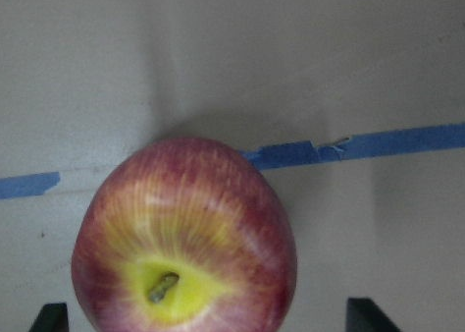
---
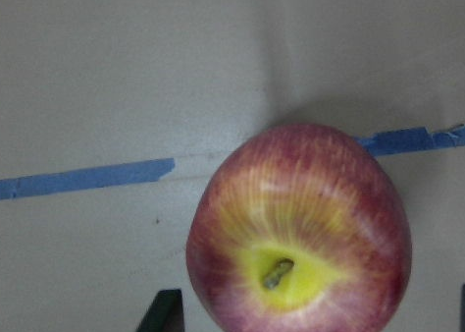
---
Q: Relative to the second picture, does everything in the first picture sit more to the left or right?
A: Left.
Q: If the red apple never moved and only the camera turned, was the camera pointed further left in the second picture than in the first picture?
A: Yes.
